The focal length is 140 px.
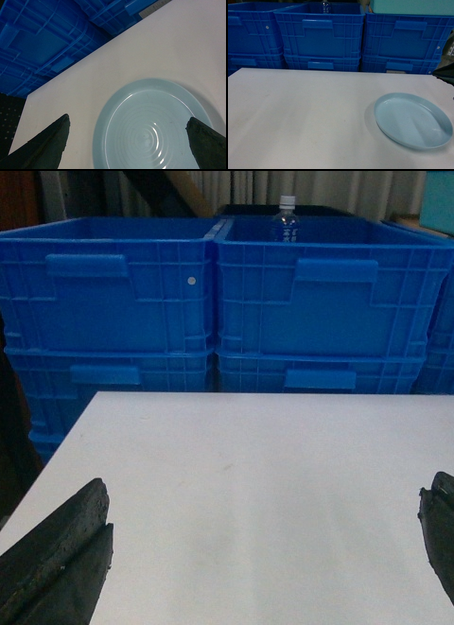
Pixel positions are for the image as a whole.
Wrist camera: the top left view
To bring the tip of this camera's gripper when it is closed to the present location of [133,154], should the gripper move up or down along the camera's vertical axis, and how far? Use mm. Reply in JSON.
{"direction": "down", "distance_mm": 77}

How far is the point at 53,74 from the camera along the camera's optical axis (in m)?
0.527

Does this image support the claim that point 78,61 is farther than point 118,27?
Yes

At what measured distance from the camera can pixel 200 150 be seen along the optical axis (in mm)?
85

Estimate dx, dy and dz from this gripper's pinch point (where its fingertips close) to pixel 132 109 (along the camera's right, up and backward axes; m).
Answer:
(0.020, -0.015, -0.137)

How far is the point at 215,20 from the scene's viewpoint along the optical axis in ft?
0.683

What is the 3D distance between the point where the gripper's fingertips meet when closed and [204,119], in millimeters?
116

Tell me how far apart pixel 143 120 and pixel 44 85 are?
1.559 ft

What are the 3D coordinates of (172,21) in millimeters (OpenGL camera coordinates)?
(105, 121, -258)

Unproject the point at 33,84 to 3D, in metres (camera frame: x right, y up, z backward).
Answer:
(-0.345, 0.014, -0.591)

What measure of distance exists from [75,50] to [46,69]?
15.8cm

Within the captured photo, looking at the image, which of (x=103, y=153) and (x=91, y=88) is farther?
(x=91, y=88)

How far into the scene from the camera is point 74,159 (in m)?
0.288

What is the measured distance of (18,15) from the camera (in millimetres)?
304

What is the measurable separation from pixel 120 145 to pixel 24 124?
49.1cm

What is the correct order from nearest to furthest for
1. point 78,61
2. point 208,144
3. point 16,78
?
point 208,144
point 78,61
point 16,78

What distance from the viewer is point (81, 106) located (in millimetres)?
344

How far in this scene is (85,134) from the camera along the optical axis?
0.296 m

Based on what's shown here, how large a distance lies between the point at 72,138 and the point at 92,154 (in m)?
0.093

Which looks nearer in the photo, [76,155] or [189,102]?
[189,102]

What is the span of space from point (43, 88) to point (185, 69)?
513 mm

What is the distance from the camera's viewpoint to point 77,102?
1.183 ft

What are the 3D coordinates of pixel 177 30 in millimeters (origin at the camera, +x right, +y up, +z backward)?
(108, 100, -244)

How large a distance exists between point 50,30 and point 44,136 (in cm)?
34.3

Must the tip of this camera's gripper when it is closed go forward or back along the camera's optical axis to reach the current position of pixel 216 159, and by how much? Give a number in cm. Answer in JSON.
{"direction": "back", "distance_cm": 2.7}

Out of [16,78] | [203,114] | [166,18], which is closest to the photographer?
[203,114]

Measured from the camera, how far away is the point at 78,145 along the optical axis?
29.6cm
